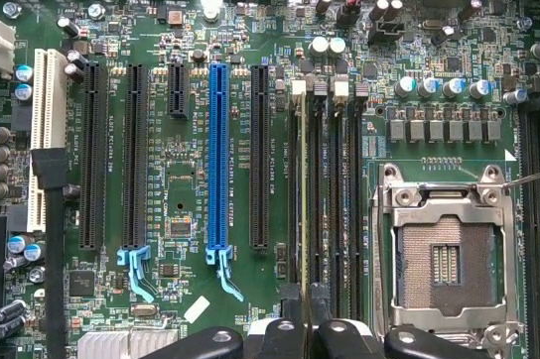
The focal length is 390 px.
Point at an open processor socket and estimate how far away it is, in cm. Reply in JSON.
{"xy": [446, 260], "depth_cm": 20.0}
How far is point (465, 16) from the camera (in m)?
0.210
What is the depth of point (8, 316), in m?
0.181
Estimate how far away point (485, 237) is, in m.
0.202
